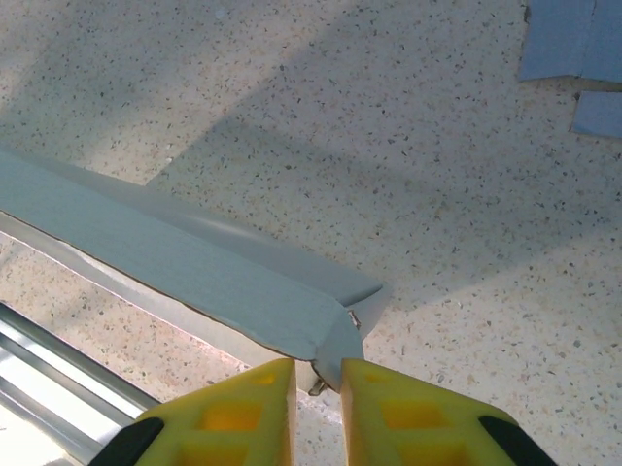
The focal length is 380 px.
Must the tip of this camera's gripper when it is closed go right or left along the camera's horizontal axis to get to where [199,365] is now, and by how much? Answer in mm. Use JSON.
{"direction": "left", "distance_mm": 80}

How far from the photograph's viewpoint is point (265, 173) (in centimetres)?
26.8

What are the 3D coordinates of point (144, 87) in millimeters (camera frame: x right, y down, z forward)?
(-134, -119, 301)

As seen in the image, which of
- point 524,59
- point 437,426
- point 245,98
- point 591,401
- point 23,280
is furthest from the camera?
point 23,280

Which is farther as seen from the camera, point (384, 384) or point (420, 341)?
point (420, 341)

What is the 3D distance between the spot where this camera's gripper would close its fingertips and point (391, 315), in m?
0.153

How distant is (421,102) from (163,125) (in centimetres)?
19.1

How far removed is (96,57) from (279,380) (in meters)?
0.346

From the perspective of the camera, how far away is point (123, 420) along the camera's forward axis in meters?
0.275

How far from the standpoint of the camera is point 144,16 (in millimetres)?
308

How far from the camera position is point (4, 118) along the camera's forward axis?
334 mm

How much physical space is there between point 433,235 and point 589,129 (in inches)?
4.20

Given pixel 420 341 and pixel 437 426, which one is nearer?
pixel 437 426

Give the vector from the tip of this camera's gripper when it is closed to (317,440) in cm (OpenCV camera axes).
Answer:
(0.2, 9.5, 14.7)

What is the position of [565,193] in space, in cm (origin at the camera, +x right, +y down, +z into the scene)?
(14.8, -2.5, 22.0)

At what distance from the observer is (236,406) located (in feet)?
0.236

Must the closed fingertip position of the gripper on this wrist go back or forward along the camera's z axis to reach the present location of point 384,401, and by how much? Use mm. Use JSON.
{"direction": "back", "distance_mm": 22}

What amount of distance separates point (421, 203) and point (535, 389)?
12.5 centimetres

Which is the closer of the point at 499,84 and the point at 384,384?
the point at 384,384

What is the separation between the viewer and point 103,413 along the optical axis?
280mm

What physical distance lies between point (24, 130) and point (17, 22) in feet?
0.342

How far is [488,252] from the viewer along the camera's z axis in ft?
0.746

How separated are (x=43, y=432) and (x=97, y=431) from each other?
2.01 inches

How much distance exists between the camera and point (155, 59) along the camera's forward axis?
301 millimetres

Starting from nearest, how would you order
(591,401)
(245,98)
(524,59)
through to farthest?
1. (591,401)
2. (524,59)
3. (245,98)

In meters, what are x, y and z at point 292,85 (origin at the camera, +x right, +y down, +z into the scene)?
(-0.015, -0.108, 0.270)

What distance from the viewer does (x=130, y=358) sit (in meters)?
0.279
